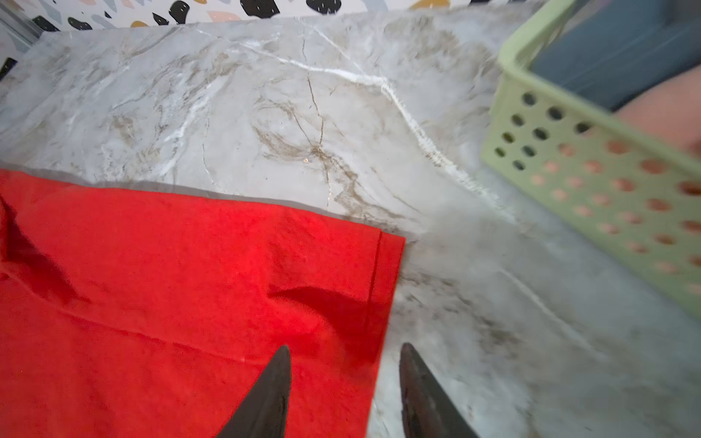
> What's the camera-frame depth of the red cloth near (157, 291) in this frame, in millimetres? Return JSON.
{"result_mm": 212}
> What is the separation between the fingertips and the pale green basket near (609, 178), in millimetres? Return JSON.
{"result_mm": 155}
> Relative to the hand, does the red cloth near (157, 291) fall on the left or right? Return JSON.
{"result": "left"}
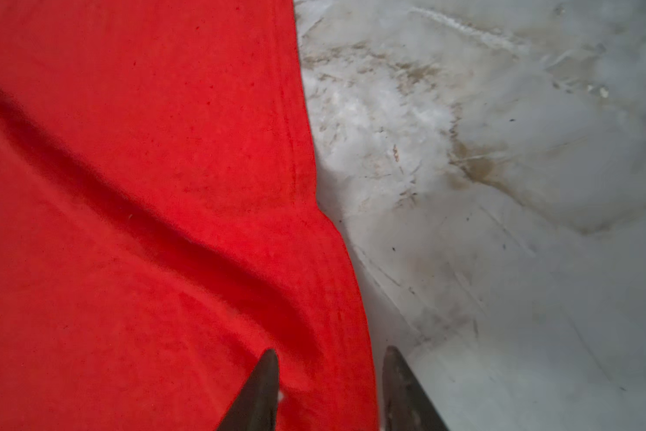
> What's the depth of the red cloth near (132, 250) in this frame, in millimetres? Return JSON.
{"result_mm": 204}
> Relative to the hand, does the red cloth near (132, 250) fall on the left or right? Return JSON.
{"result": "left"}
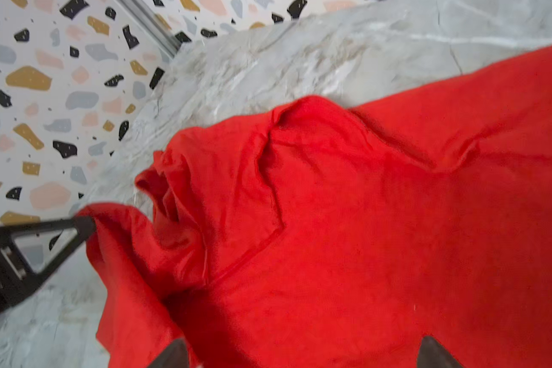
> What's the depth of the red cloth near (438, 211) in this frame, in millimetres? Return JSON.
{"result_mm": 234}
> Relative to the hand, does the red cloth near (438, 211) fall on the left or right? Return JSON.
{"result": "right"}
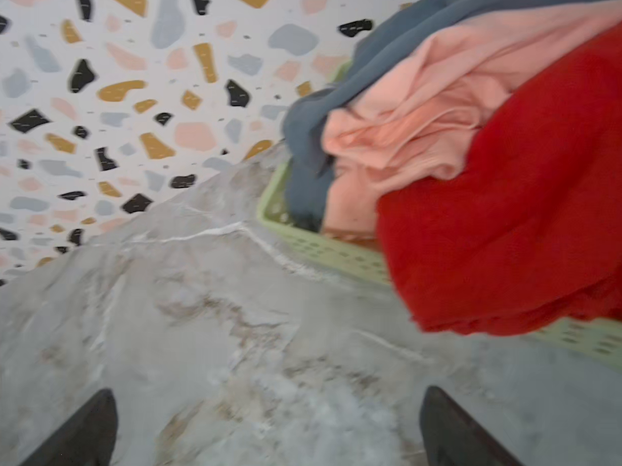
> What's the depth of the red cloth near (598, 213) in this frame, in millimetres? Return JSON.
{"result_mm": 160}
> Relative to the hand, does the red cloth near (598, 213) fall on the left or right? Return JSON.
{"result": "right"}
